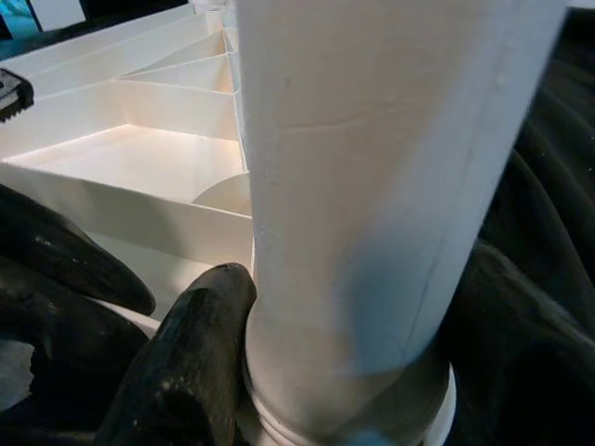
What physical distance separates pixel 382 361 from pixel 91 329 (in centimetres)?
8.8

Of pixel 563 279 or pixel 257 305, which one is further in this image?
pixel 563 279

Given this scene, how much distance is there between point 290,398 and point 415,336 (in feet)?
0.082

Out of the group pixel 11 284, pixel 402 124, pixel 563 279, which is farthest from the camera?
pixel 563 279

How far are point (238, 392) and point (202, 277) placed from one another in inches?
0.96

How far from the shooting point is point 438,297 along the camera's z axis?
62mm

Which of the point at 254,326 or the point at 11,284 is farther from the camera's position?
the point at 11,284

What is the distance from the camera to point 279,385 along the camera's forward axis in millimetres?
68

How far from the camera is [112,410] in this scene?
0.057 meters

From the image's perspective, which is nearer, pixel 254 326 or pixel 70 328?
pixel 254 326

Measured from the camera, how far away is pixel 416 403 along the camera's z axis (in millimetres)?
69

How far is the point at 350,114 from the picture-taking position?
0.050 metres

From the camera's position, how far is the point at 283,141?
53 mm

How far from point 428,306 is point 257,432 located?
0.042 m

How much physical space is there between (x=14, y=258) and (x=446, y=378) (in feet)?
0.388

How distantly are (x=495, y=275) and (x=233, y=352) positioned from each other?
4.8cm

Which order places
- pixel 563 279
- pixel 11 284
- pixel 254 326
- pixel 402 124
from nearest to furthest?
pixel 402 124
pixel 254 326
pixel 11 284
pixel 563 279

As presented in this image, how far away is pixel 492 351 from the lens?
2.36 inches

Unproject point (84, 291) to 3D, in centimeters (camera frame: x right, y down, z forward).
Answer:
(-6.4, 2.2, 11.2)

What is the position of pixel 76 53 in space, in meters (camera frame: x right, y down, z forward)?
(-0.180, -0.133, 0.303)

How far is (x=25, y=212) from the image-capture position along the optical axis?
11.6 cm

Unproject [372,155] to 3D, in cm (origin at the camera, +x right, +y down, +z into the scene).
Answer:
(1.0, -0.8, 5.0)

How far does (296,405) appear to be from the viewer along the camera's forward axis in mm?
68
